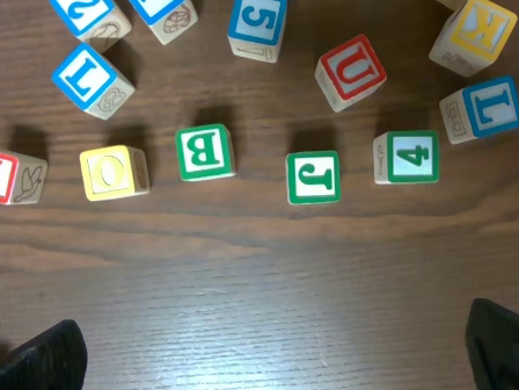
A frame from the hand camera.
<question>The wooden cube @ [6, 174] moves left: farther from gripper? Write 1 for yes and 0 for no.</question>
<answer>1</answer>
<question>Advancing 70 millimeters: do the gripper fingertips pass the wooden cube @ [6, 174]? Write 1 for yes and 0 for no.</question>
<answer>0</answer>
